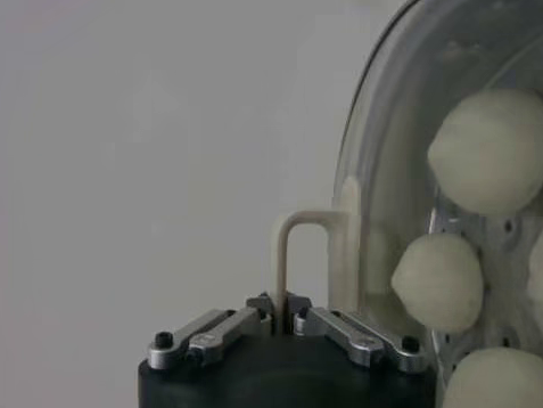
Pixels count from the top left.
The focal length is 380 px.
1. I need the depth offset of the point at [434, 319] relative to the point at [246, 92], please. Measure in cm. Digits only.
-23.6
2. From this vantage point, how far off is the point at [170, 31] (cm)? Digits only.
50.7
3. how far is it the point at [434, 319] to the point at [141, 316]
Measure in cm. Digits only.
38.1
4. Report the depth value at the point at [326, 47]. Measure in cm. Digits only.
51.8
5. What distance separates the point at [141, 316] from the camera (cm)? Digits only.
50.5
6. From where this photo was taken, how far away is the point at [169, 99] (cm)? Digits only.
50.6
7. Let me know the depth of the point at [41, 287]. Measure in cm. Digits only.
50.1
